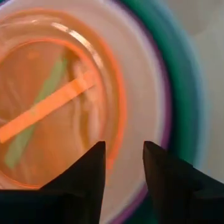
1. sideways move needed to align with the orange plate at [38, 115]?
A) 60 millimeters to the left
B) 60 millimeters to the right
A
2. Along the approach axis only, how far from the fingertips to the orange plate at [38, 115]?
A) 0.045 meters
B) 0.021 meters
A
